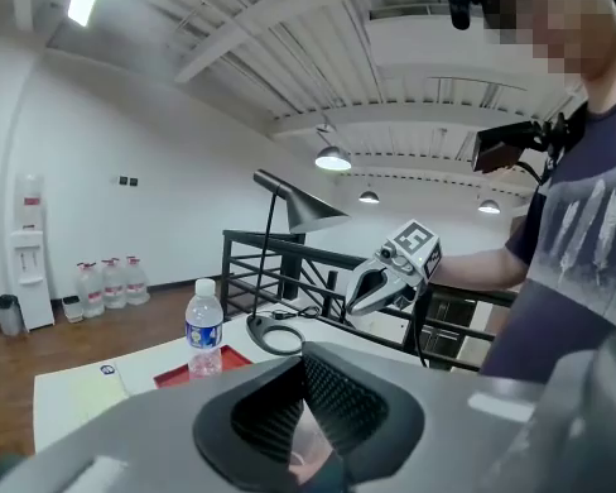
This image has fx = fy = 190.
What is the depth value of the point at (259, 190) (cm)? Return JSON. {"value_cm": 317.7}
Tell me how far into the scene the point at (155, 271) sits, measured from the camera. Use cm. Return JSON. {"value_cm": 194.1}
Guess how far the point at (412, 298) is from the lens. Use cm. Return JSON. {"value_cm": 31.7}
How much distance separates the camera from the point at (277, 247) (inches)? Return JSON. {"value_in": 47.6}
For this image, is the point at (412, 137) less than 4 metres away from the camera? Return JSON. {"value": true}
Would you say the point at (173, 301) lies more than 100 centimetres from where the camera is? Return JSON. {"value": true}
